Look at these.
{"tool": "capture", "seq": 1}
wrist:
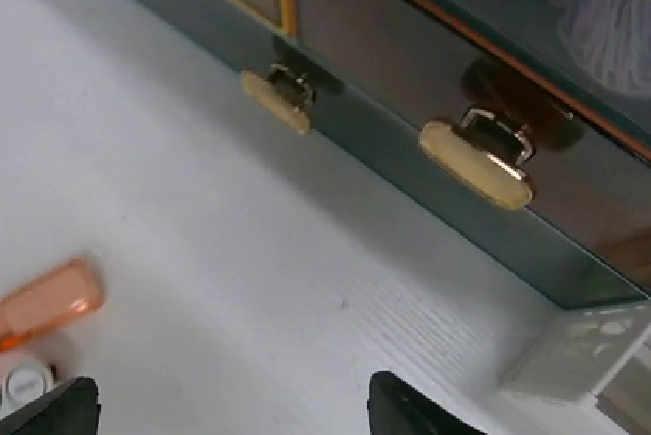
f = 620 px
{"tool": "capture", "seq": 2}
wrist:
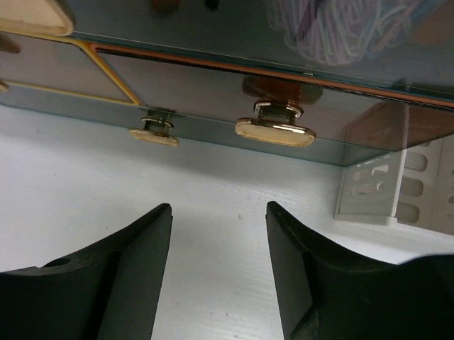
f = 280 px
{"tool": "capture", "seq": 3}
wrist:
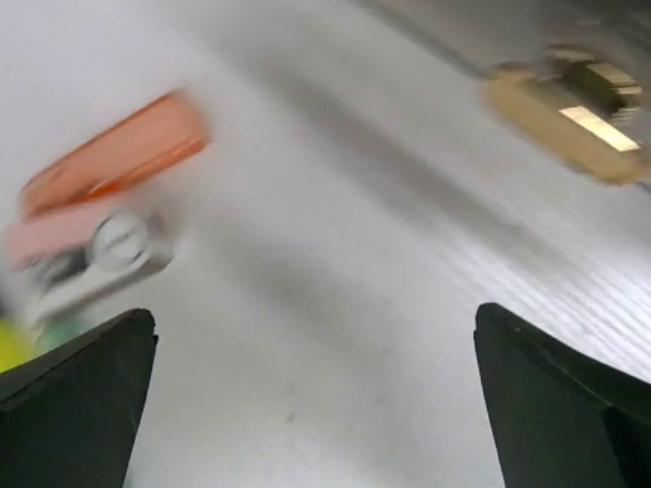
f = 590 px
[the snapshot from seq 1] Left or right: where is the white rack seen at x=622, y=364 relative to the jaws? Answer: right
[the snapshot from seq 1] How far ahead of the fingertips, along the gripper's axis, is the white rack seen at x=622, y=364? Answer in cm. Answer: 3.7 cm
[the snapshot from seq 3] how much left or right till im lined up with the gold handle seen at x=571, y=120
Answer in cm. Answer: right by 5.5 cm
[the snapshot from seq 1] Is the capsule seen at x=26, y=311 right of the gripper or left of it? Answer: left
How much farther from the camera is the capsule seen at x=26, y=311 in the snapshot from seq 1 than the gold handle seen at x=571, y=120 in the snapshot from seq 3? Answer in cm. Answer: 18.3 cm
